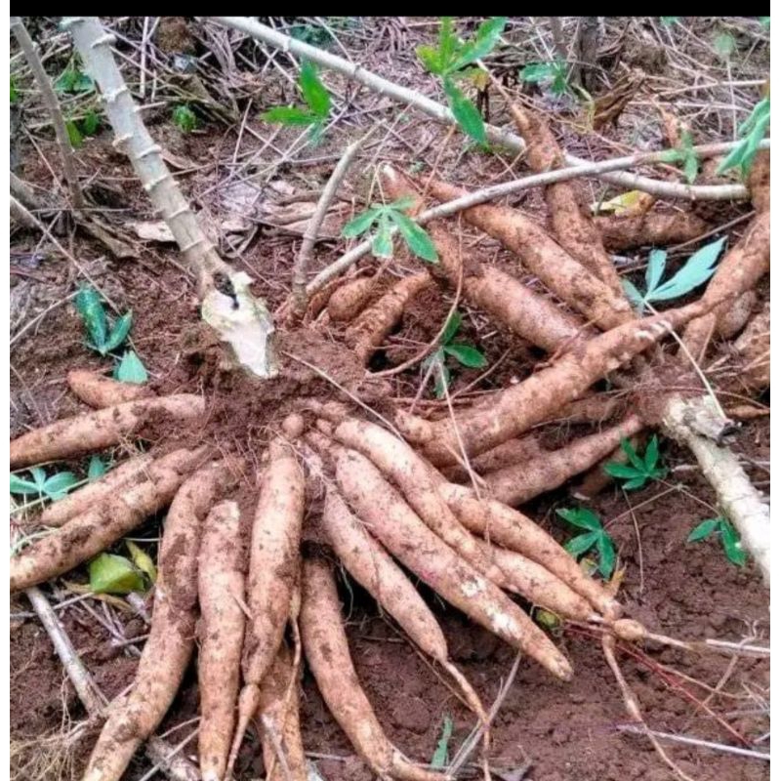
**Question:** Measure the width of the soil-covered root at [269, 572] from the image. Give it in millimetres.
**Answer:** My estimate is 61 millimetres.

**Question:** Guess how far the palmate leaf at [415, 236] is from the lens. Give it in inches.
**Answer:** It's 71.3 inches away.

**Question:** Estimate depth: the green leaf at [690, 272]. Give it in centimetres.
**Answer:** The depth is 198.7 centimetres.

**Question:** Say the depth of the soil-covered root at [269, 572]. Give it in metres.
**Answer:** 1.711 metres, roughly.

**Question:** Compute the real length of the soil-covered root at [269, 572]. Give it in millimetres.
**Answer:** Somewhere around 420 millimetres.

